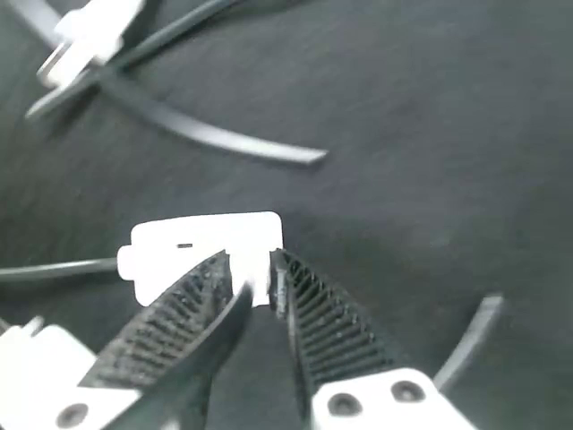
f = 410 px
In camera coordinates, the surface at x=357, y=283 has a depth of 0.16 m.
The z-distance from the camera to the surface at x=191, y=244 is 0.14 m.
In camera coordinates, the surface at x=12, y=50 has a depth of 0.15 m.
The distance between the camera and the surface at x=528, y=365 comes out to 0.16 m.
The surface at x=502, y=263 is at a depth of 0.16 m.
From the lens, the surface at x=31, y=100 is about 0.15 m away.
The distance between the camera and the surface at x=198, y=144 comes out to 0.16 m.
From the surface at x=357, y=283 to the surface at x=528, y=365 it is 0.08 m.
